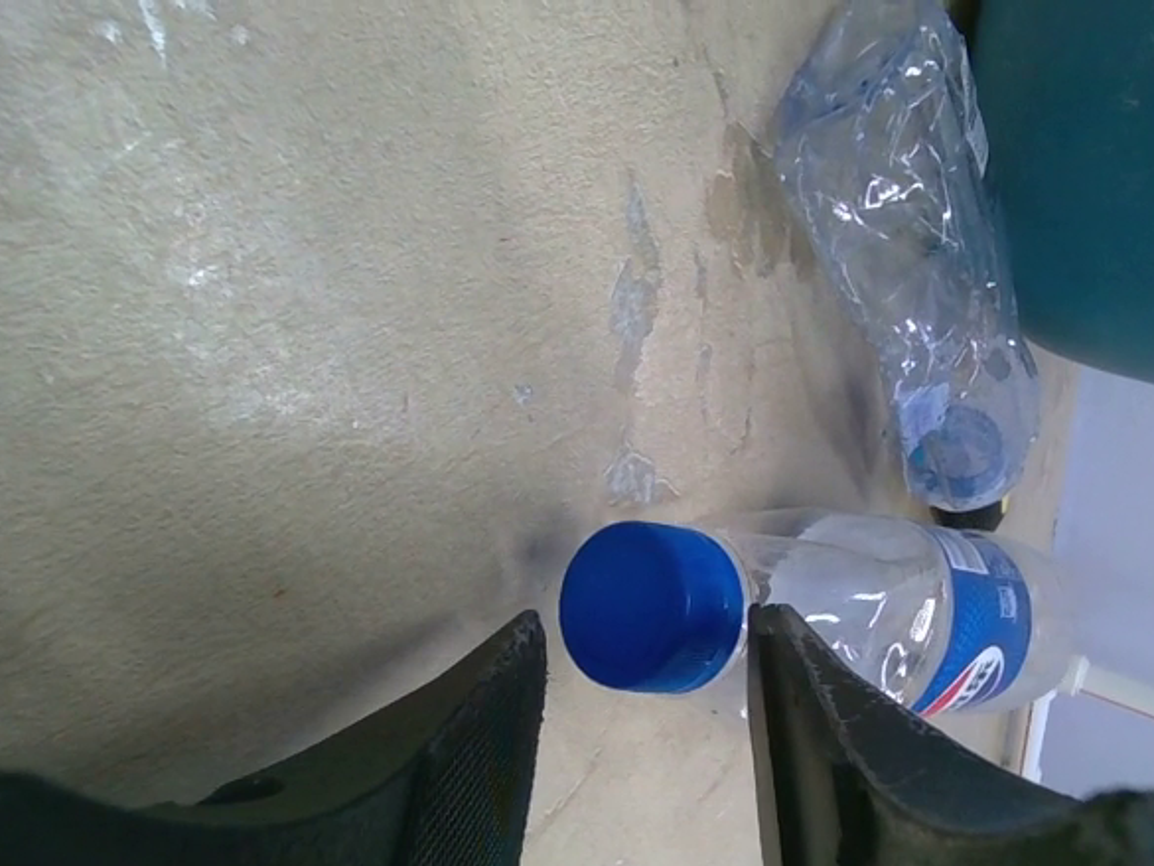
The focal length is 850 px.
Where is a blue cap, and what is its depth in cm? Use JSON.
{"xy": [651, 582], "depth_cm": 14.4}
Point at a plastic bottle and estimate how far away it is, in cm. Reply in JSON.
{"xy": [878, 158], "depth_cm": 18.5}
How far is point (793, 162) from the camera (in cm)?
18.2
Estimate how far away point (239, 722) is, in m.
0.12
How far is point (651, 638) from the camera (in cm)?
14.1
